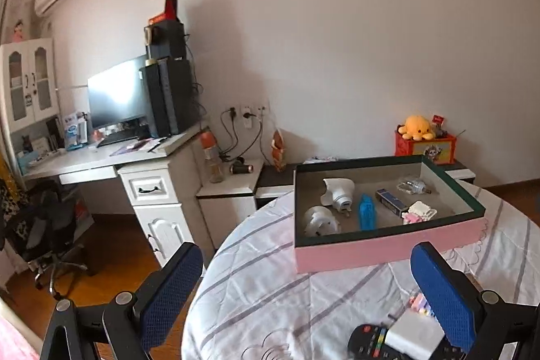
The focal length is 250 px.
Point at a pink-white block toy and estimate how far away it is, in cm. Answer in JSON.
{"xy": [419, 211], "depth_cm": 35.6}
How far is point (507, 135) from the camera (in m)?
1.40
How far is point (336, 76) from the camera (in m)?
1.29
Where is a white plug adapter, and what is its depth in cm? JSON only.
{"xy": [339, 190], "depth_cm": 41.3}
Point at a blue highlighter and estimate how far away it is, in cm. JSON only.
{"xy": [367, 213], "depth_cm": 38.8}
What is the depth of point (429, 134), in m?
1.21
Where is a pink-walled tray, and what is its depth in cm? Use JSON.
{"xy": [384, 250], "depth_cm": 29.8}
